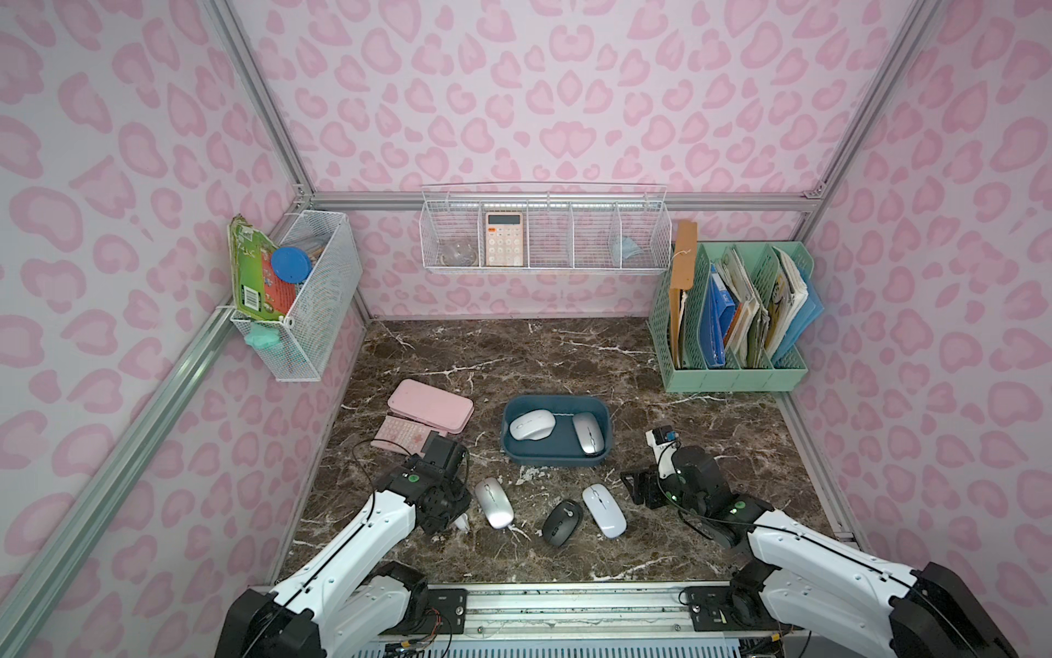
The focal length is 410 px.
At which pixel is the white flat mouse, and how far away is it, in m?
(602, 504), 0.856 m
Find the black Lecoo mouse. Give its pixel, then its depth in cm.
(560, 524), 82.5 cm
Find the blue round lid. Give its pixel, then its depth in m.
(291, 265), 0.762 m
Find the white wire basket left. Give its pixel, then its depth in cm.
(298, 345), 74.0 cm
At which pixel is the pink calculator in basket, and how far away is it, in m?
(504, 239), 0.961 m
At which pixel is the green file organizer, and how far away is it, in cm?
(730, 317), 96.7 cm
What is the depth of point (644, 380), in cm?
108.5
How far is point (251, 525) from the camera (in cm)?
79.4
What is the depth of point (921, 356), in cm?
74.9
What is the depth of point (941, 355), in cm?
71.6
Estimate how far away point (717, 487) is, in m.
0.655
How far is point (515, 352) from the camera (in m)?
1.149
